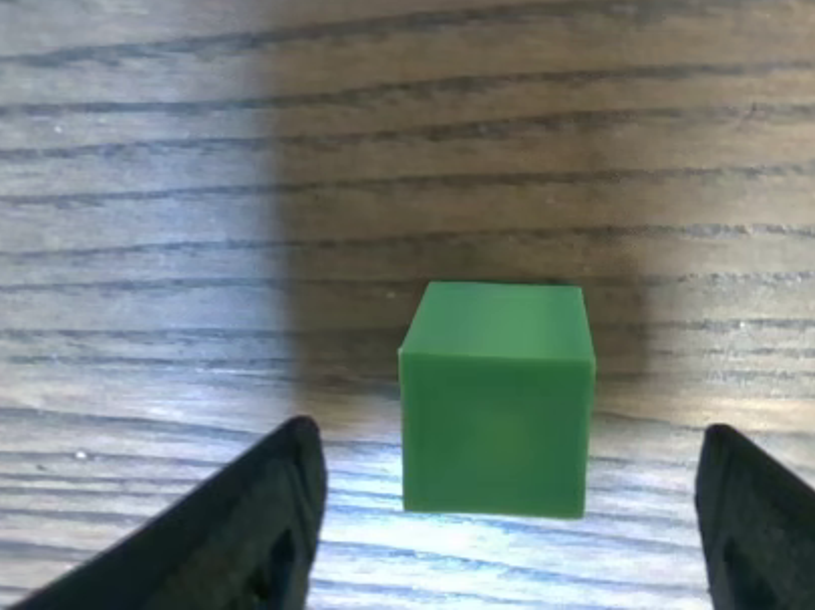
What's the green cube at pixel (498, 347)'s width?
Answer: Probably around 2.5 centimeters.
